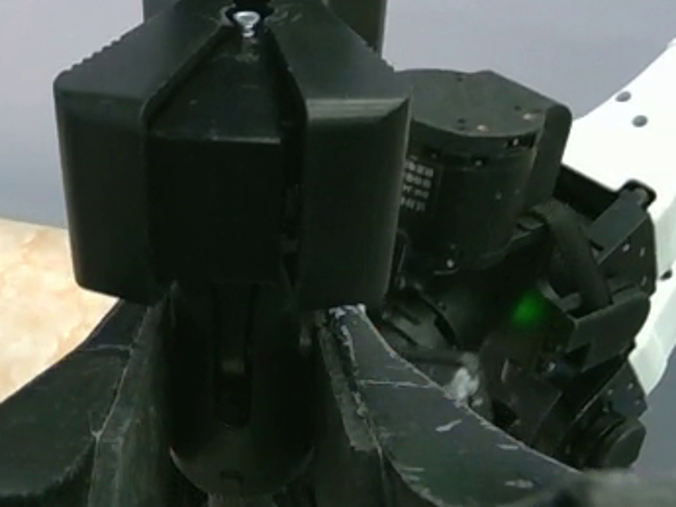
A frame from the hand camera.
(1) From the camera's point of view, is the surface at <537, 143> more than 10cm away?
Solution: yes
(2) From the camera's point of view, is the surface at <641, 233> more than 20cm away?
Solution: yes
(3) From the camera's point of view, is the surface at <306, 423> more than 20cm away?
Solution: no
